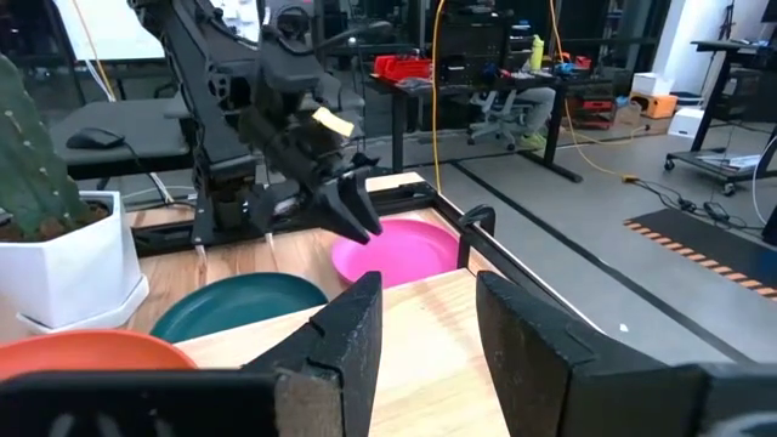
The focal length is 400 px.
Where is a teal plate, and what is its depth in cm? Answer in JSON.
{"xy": [244, 299], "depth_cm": 51.3}
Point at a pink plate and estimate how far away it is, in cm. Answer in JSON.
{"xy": [410, 253], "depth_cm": 63.6}
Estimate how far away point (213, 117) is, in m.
0.582
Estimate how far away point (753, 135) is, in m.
3.653
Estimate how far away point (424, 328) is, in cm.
28.0
